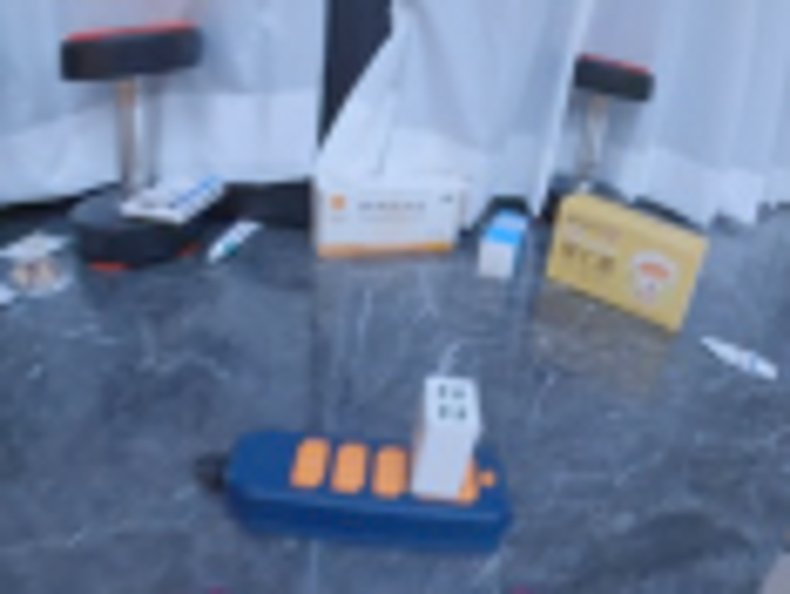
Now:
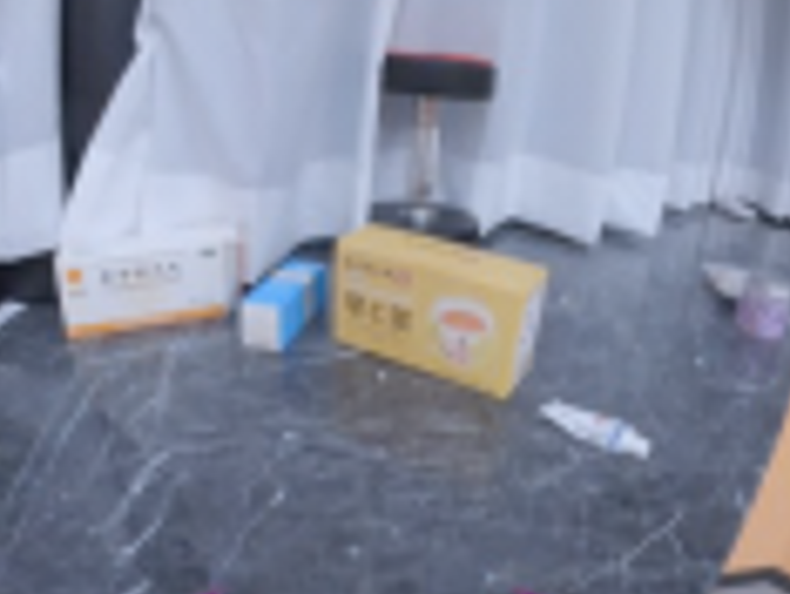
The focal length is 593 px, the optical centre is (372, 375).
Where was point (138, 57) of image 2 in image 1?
[396, 28]
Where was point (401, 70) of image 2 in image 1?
[589, 70]
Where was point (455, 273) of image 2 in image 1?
[649, 234]
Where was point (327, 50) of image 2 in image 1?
[538, 48]
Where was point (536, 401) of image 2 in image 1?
[697, 335]
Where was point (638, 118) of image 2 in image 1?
[747, 126]
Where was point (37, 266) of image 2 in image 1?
[286, 192]
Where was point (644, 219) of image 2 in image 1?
[745, 211]
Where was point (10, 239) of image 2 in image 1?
[265, 166]
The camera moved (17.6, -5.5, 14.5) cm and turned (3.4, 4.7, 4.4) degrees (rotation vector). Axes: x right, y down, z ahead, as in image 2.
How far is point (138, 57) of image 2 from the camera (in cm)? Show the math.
Match in image 1: (396, 28)
Lens distortion: too large to triangulate
Depth by eye: about 48.3 cm
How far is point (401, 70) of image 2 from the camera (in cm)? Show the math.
Match in image 1: (589, 70)
Lens distortion: too large to triangulate
Depth by eye: about 60.4 cm
